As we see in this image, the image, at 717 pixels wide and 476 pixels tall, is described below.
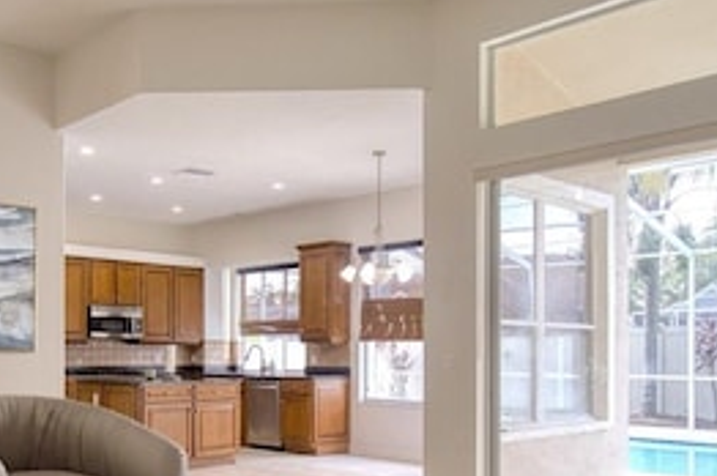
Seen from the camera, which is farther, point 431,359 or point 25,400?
point 431,359

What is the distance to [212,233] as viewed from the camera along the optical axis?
10224 mm

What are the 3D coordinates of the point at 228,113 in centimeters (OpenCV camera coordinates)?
(-86, -78, 554)

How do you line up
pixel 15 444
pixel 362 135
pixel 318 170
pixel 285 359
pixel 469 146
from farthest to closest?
pixel 285 359 → pixel 318 170 → pixel 362 135 → pixel 469 146 → pixel 15 444

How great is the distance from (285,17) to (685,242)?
2701 mm

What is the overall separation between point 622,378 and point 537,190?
1.57m

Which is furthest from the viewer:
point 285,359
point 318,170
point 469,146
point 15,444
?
point 285,359

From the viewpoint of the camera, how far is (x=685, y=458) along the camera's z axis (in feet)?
22.5

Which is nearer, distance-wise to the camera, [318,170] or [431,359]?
[431,359]

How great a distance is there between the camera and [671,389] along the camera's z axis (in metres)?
6.40

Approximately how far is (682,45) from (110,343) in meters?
6.77

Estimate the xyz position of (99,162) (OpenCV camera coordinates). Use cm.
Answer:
(-213, -60, 683)

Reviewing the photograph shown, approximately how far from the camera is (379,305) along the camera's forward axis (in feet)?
27.8

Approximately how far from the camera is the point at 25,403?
343 cm

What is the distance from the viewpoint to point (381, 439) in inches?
328

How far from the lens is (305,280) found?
29.2 feet

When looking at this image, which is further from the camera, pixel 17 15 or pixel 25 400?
pixel 17 15

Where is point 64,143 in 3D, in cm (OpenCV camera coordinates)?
(-213, -66, 599)

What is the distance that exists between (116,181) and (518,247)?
403cm

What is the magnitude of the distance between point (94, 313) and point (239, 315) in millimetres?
1849

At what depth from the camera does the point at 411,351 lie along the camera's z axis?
8338 mm

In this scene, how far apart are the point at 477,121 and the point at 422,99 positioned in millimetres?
463

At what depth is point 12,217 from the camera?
5.44m
